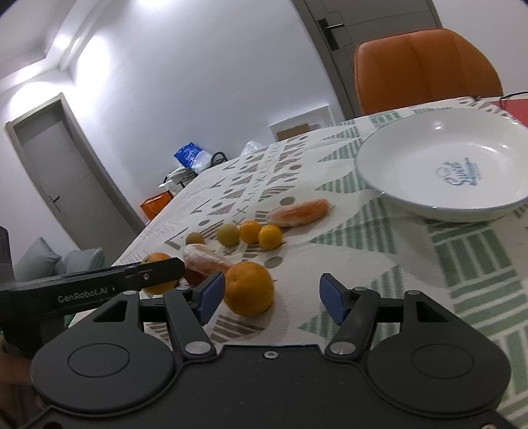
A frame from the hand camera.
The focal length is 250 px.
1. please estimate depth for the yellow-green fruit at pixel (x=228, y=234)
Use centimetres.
27.3cm
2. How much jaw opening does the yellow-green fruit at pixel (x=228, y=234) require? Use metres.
0.027m
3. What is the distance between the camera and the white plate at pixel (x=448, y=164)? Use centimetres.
20.8cm
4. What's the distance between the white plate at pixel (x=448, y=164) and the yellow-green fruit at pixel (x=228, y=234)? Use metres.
0.256m
